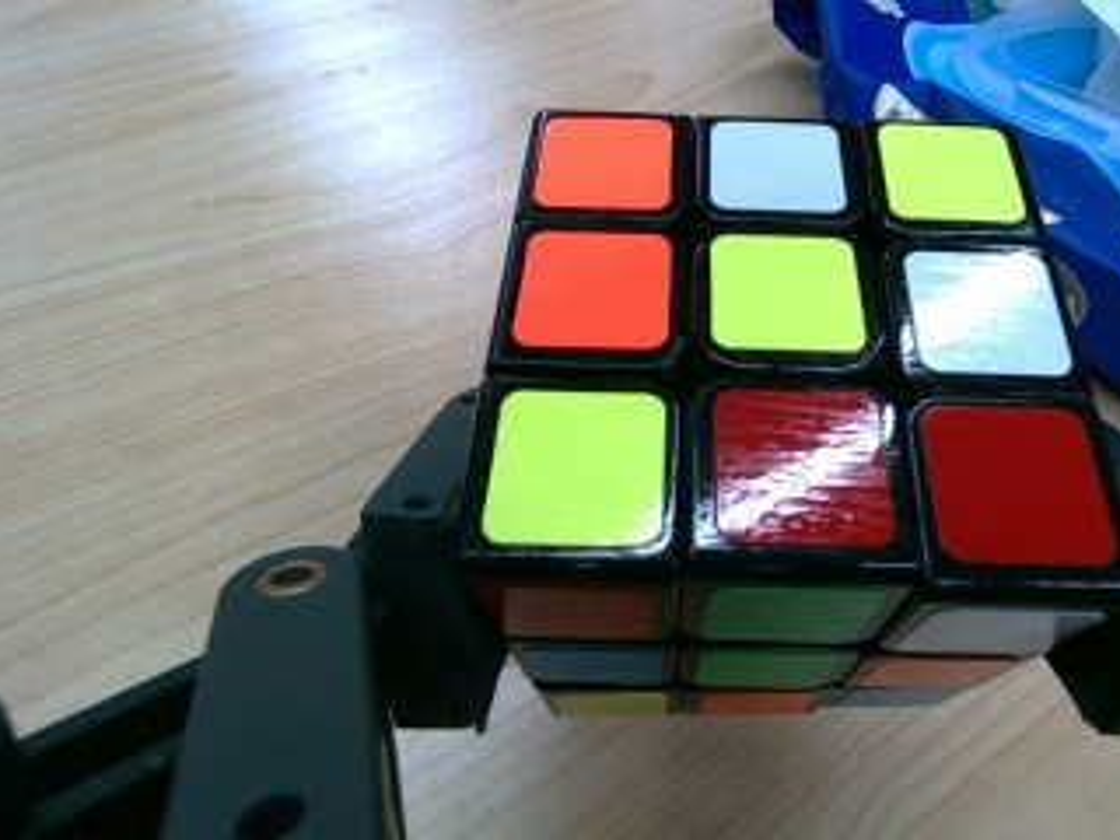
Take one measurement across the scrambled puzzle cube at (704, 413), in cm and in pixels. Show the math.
True span ≈ 5.8 cm
Opposite edges: (481, 413), (1093, 413)
Span in pixels = 1093 - 481 = 612 px
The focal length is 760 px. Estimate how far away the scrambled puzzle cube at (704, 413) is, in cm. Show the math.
Distance = focal length × true span / span in pixels = 760 × 5.8 / 612 = 7.2 cm
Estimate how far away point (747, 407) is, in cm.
7.2
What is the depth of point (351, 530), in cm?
15.4
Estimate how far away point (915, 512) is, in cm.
6.7
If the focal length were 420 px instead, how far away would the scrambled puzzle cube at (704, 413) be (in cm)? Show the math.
Distance = focal length × true span / span in pixels = 420 × 5.8 / 612 = 4.0 cm
